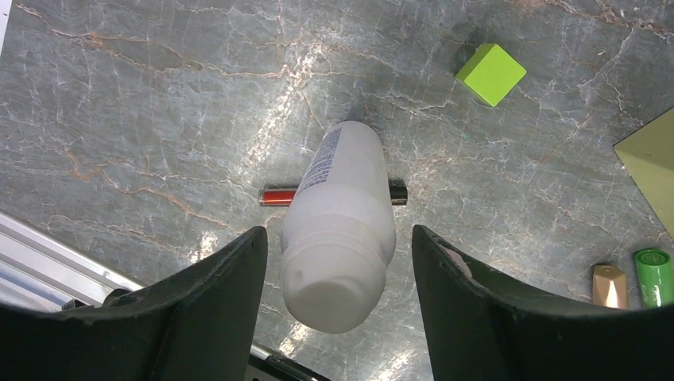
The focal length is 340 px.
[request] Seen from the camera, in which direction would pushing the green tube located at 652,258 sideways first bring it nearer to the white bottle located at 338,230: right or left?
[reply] Left.
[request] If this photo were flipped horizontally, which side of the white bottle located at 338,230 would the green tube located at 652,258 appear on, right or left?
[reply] Left.
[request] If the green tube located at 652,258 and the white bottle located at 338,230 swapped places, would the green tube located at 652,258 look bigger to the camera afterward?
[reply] Yes.
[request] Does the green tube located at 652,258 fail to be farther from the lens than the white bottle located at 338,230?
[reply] No.
